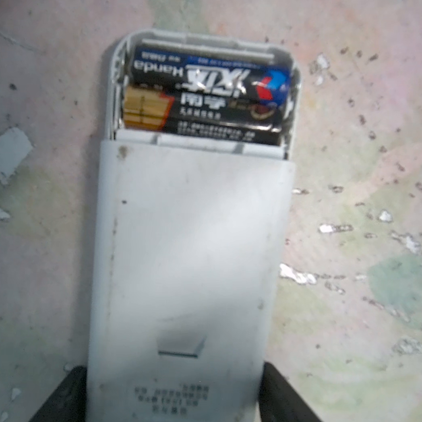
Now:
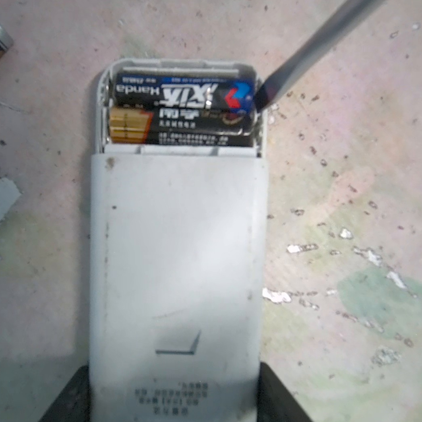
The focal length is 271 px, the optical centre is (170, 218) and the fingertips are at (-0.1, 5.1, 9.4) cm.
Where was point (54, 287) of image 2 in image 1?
[66, 250]
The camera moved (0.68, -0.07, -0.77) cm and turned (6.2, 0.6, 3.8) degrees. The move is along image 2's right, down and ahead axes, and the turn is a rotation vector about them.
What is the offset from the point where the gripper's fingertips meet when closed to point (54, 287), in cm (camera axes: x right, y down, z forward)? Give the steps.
In image 1: (66, 250)
Lens distortion: small
Corrected for the turn = (66, 250) rotated by (-6.2, -0.6, -3.8) degrees = (64, 288)
Disparity in x = 64 - 54 = 10 px
Pixels from centre = 64 - 170 = -106 px
Depth = (focal length * move right - pixels from centre * move ahead) / disparity = (271 * 0.68 - (-106) * (-0.77)) / 10 = (184.28 - 81.62) / 10 = 102.66 / 10 = 10.3 cm
Right of the camera: about -4.4 cm
Down from the camera: about 2.4 cm
From the fingertips = (right, down, depth) - fingertips = (-4.4, 2.4, 10.3) - (-0.1, 5.1, 9.4) = (-4.3, -2.7, 0.9) cm
If I closed now, would that point be between the fingertips? no
